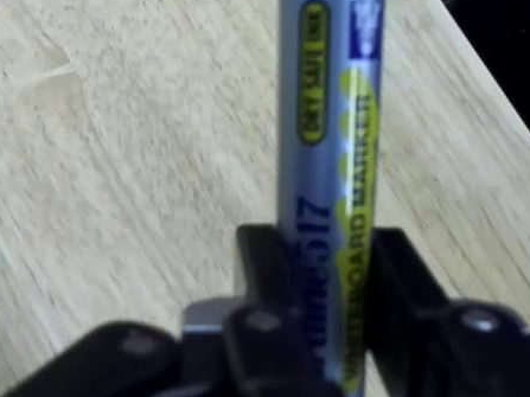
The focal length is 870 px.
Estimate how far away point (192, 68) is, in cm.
36.2
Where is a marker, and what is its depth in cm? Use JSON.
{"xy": [330, 110], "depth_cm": 15.1}
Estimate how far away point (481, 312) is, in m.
0.129
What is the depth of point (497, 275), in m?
0.374
